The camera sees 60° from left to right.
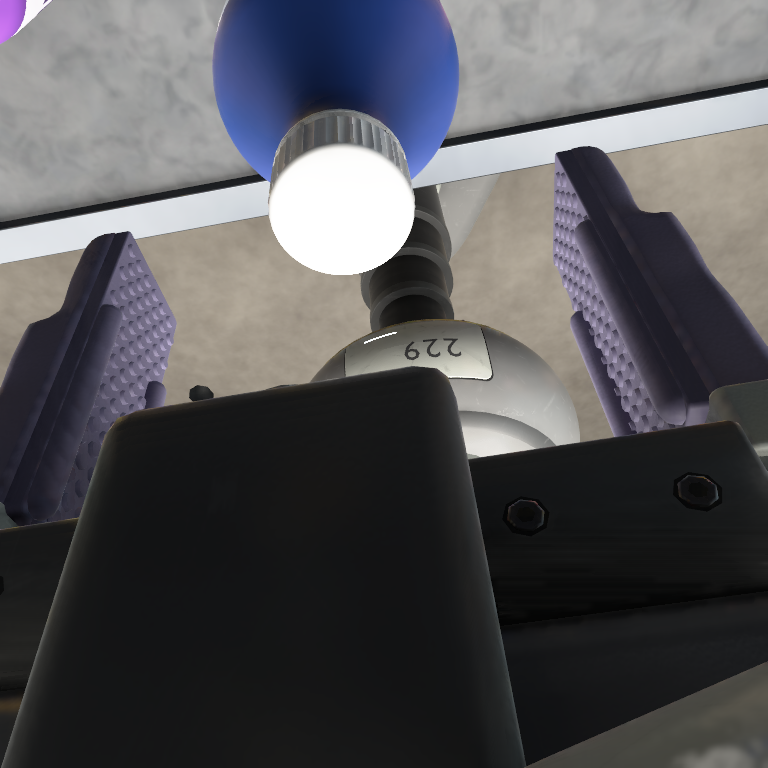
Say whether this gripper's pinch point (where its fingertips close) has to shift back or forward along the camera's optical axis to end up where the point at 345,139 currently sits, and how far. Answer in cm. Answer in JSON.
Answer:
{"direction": "back", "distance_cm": 2.0}

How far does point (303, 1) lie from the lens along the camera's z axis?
165 mm

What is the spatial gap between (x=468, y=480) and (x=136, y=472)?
0.027m

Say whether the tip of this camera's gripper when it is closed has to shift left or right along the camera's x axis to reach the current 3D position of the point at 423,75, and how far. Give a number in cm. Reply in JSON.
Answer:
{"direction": "right", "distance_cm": 1.8}

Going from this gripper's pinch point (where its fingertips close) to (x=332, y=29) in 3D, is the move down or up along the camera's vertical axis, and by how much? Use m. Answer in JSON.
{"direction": "up", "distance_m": 0.055}

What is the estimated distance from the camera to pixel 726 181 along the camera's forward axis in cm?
160.9

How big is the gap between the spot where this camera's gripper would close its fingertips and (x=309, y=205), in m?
0.017

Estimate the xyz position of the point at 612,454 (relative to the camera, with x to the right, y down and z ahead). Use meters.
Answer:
(0.025, 0.008, 0.073)

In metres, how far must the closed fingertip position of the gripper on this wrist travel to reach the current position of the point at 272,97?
0.045

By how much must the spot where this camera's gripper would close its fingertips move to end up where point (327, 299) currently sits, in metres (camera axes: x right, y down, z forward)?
(-0.145, -0.196, 1.625)

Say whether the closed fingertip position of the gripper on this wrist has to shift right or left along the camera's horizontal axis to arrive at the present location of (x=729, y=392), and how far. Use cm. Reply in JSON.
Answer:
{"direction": "right", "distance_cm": 5.3}

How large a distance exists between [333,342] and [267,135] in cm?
171.9

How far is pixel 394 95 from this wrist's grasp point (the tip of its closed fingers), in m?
0.042

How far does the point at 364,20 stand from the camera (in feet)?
0.540

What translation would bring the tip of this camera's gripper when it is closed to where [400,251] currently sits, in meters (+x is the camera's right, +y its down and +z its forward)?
(0.032, -0.162, 0.812)

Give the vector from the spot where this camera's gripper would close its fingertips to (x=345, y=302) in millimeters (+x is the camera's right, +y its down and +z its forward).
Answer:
(-97, -189, 1636)

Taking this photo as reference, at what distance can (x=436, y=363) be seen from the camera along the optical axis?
63.7cm

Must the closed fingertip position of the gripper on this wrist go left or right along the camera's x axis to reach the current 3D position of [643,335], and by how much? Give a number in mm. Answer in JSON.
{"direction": "right", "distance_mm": 47}

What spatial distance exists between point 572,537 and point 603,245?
66 millimetres

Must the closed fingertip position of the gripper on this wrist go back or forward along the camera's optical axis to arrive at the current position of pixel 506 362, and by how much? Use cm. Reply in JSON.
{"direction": "forward", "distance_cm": 50.2}
